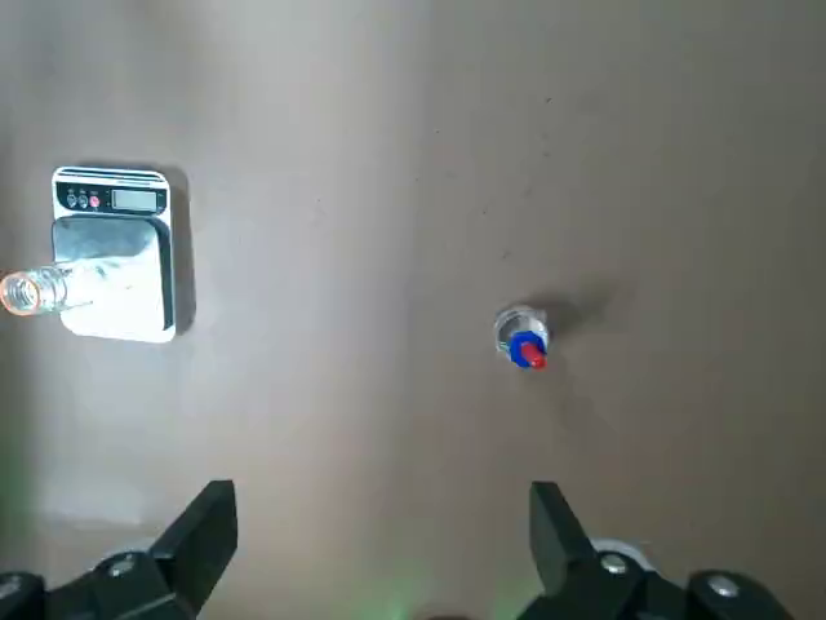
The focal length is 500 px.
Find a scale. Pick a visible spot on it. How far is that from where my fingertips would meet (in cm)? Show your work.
Where the fingertips would meet: at (387, 487), depth ≈ 15.6 cm
Scale: at (112, 212), depth ≈ 58.2 cm
Ahead = object depth − fingertip depth = 58.2 − 15.6 = 42.6 cm
Right of the fingertips ≈ -34.6 cm
Down from the fingertips ≈ -17.2 cm
Straight-line distance = √(ahead² + right² + down²) = √(42.6² + (-34.6)² + (-17.2)²) = 57.5 cm
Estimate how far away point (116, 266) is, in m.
0.583
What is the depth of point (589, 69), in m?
0.516
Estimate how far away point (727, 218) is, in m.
0.533
